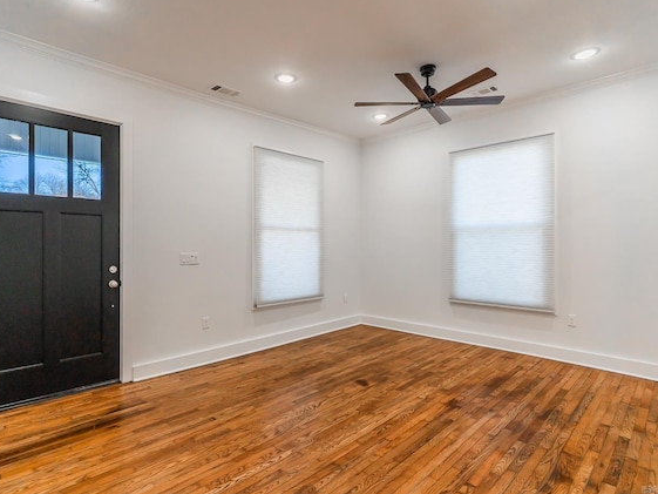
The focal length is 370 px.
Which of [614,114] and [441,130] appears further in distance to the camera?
[441,130]

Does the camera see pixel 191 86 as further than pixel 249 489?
Yes

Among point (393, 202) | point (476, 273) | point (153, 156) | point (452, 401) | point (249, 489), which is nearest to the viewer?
point (249, 489)

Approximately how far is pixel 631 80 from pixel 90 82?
5.21 meters

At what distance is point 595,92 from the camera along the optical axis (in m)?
3.96

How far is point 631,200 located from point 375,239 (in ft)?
10.4

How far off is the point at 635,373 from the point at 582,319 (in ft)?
2.10

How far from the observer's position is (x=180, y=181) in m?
3.91

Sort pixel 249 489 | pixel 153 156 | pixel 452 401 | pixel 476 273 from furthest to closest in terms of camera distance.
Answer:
pixel 476 273, pixel 153 156, pixel 452 401, pixel 249 489

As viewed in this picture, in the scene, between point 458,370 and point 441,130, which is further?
point 441,130

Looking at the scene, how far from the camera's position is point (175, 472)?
211cm

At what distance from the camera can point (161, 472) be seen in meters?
2.10

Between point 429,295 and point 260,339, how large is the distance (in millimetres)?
2444

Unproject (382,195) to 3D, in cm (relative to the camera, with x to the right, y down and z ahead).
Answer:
(85, -82, 584)

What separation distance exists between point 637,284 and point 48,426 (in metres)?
5.29

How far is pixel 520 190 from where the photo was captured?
4.48 metres

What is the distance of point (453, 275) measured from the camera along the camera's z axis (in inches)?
199

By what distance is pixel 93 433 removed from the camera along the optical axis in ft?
8.31

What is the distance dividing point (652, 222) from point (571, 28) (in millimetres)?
2047

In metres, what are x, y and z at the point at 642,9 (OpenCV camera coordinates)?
(2.25, -1.71, 2.71)

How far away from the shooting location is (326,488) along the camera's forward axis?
1981 mm

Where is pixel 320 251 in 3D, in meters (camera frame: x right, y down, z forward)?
(-0.13, 0.07, 5.46)

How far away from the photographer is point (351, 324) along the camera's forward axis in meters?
5.94
